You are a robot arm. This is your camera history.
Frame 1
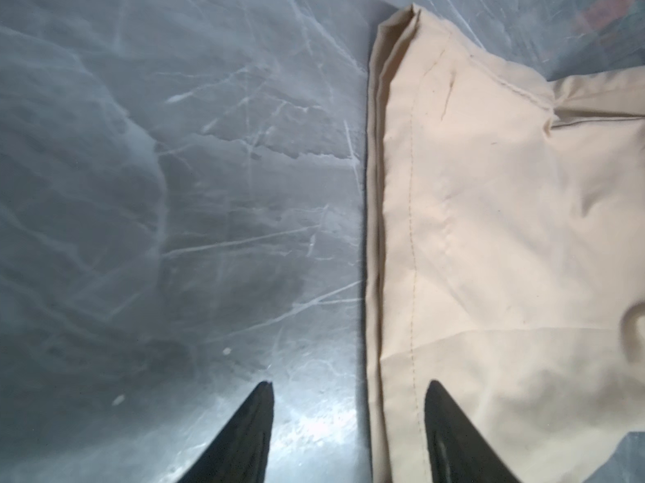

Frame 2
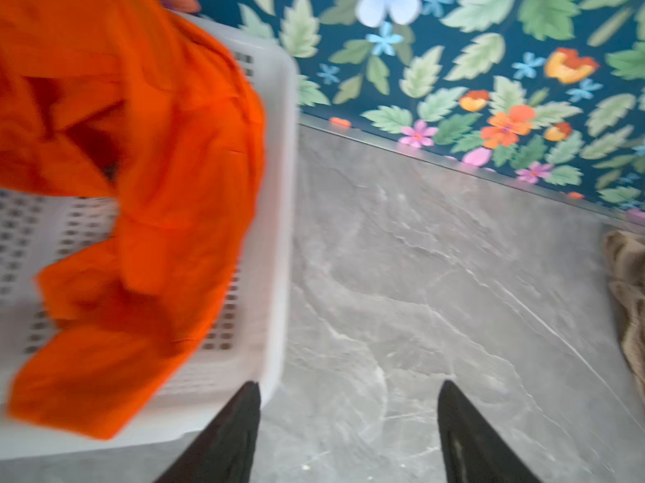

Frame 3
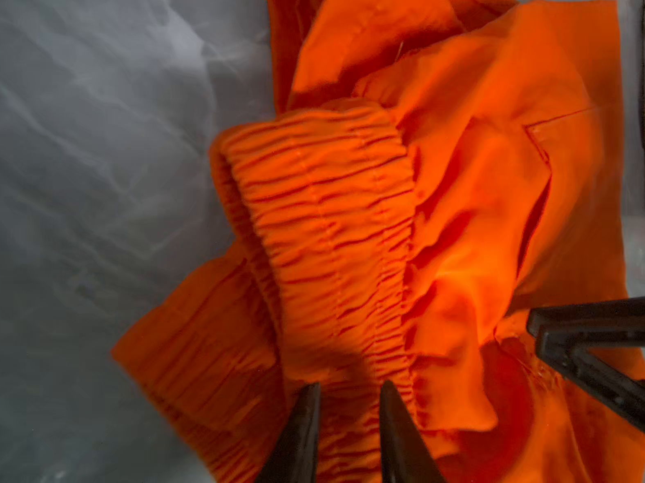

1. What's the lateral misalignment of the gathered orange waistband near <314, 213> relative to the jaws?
left: 0.9 centimeters
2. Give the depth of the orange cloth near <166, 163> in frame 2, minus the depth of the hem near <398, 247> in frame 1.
7.9 centimeters
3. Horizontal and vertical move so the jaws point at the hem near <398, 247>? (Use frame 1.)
right: 2.9 centimeters / up: 1.4 centimeters
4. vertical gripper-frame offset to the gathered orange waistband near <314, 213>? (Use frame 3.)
up: 6.0 centimeters
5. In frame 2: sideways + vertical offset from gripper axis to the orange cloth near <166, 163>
left: 15.7 centimeters / up: 3.8 centimeters
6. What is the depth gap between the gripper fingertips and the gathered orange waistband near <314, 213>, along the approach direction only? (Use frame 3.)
1.1 centimeters
